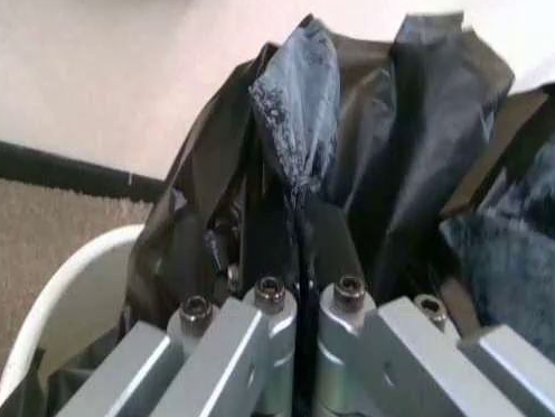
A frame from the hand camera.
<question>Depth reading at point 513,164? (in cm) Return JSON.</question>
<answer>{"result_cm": 15.4}</answer>
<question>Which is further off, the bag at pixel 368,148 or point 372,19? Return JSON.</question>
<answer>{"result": "point 372,19"}</answer>
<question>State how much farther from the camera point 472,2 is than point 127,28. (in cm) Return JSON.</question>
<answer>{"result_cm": 30.6}</answer>
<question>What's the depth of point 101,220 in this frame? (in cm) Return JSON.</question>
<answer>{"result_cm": 58.6}</answer>
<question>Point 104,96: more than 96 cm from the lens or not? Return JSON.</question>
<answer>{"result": false}</answer>
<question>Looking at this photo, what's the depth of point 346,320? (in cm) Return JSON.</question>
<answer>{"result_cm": 8.8}</answer>
